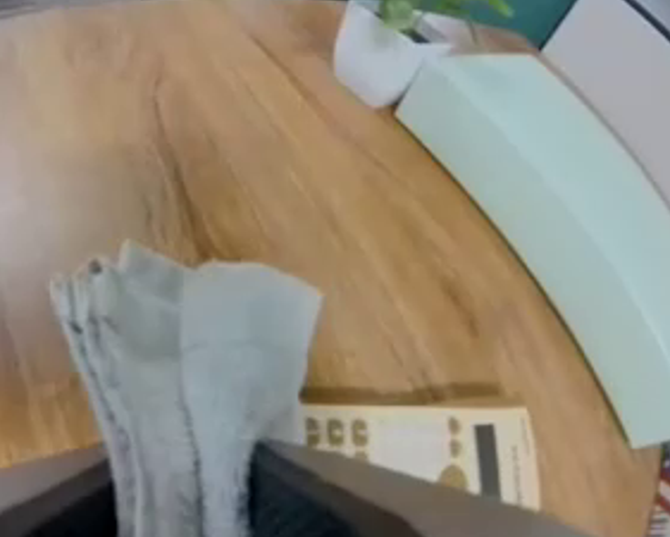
Which is nearer in depth, the calculator at 423,449 or pixel 404,218? The calculator at 423,449.
Give me the depth of pixel 501,433. Round it. Approximately 18 cm.
What depth would a depth sensor at the camera report for pixel 492,206? Round it. Approximately 27 cm.
Quick one: depth of pixel 182,5? Round it. Approximately 27 cm.
If I'm looking through this camera, how far away is pixel 408,94? Round it. Approximately 27 cm.
What distance separates pixel 442,110 from the camera? Round it. Approximately 26 cm.
How much distance separates the camera from pixel 103,29? Round it. Approximately 21 cm.
